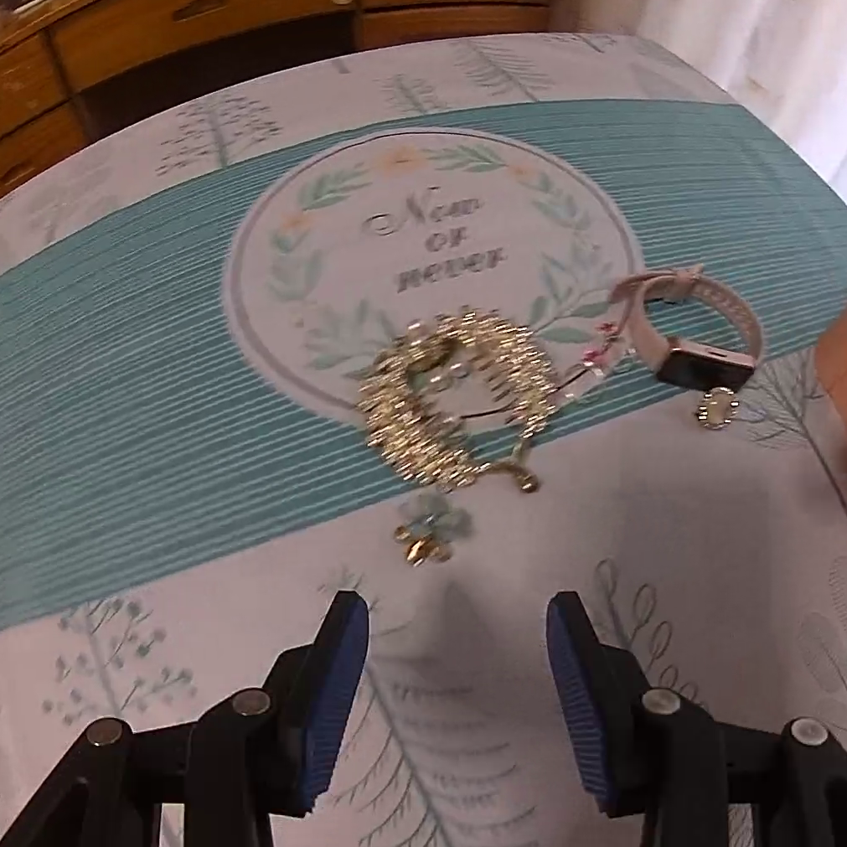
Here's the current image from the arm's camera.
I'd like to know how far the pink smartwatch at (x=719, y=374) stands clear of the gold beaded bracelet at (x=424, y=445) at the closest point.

3.9 cm

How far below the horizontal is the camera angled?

65°

